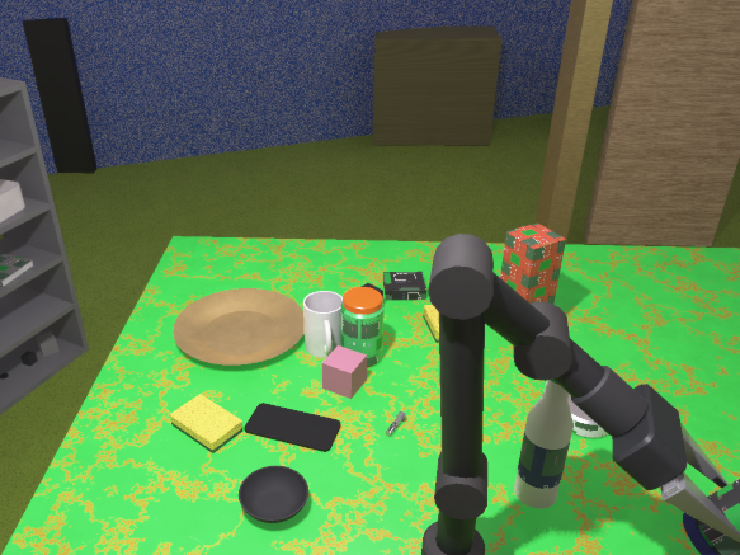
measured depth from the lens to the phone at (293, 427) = 112 centimeters
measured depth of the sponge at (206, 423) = 110 centimeters
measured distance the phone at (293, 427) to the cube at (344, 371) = 13 centimeters
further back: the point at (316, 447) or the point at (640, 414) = the point at (316, 447)
